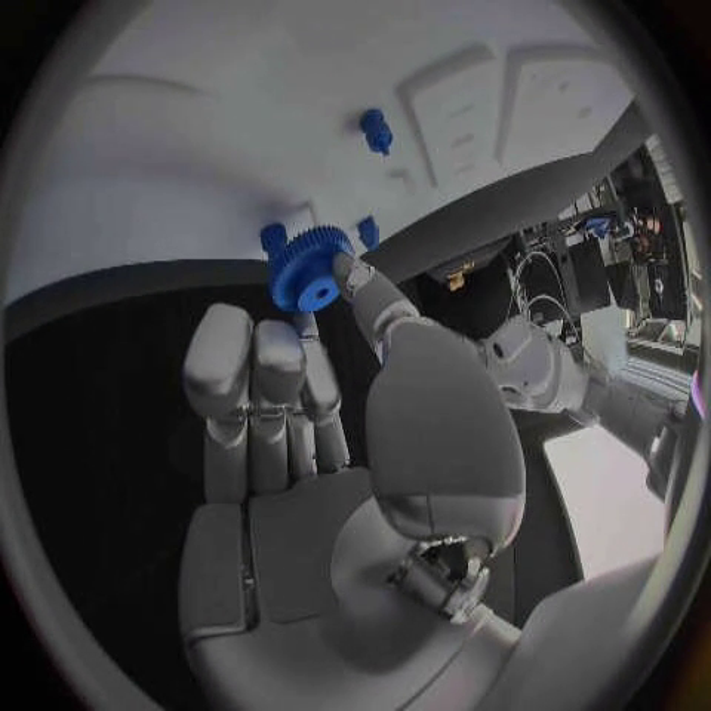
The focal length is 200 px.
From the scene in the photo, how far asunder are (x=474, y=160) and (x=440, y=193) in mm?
51

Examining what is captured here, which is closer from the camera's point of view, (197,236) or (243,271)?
(197,236)

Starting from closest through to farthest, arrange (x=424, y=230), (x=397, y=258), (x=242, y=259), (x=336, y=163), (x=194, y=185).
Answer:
(x=194, y=185) < (x=336, y=163) < (x=242, y=259) < (x=424, y=230) < (x=397, y=258)

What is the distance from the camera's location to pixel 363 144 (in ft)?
0.31

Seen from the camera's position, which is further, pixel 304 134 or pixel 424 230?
pixel 424 230

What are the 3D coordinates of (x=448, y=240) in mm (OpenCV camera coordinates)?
(199, -186, 354)

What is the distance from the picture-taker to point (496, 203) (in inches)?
8.77

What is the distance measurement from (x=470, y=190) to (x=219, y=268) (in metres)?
0.28

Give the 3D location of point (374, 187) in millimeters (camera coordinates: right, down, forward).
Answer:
(19, -108, 139)

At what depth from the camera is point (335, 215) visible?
6.30 inches

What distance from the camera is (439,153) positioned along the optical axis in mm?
108

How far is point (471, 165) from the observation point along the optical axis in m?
0.12

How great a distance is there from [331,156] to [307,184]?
0.02 meters

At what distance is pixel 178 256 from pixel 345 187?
13.4 centimetres

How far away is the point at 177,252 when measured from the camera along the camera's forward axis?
107 mm

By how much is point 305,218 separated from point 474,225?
1.077 feet

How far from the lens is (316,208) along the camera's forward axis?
0.14 metres

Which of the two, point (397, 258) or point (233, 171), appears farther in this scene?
point (397, 258)

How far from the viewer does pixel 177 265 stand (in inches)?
4.97

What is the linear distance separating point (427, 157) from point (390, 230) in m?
0.12

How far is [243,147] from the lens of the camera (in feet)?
0.22

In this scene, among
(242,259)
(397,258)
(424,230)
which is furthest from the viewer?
(397,258)

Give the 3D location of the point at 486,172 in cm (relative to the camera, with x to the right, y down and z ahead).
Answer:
(13.5, -14.4, 13.8)
